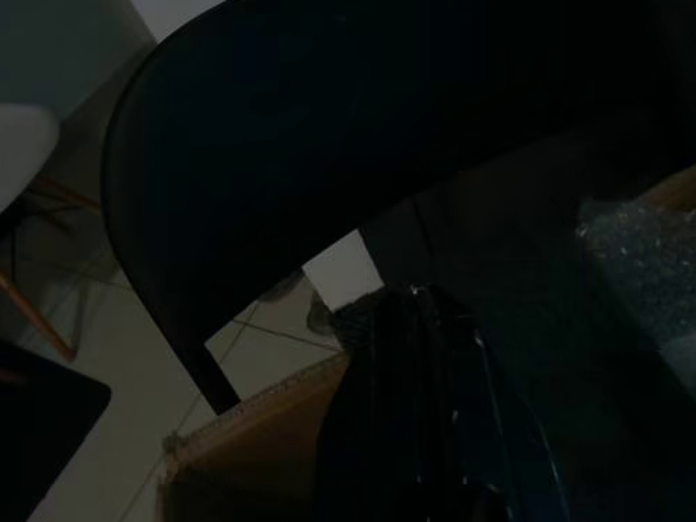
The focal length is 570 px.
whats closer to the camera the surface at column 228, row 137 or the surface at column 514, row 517 the surface at column 514, row 517
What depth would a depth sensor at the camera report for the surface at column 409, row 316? 9.4 cm
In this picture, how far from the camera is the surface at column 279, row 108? 39.6 cm
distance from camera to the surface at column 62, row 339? 123.2 cm
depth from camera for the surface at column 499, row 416 7.5 cm
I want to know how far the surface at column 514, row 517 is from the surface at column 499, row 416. 1.4 cm
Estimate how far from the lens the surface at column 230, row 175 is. 40.4 cm
